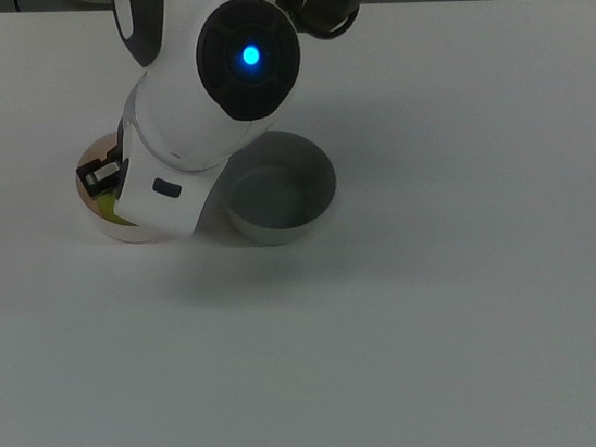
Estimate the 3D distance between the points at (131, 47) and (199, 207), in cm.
13.4
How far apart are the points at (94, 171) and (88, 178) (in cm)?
0.8
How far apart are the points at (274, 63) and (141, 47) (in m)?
0.100
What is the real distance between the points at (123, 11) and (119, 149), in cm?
16.3
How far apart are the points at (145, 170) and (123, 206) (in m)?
0.031
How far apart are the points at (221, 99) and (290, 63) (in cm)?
5.1
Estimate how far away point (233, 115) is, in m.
0.606
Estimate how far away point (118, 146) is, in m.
0.804
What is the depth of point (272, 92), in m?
0.605
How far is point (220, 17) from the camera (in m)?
0.588
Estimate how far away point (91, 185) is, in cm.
82.8
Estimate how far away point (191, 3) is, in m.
0.601
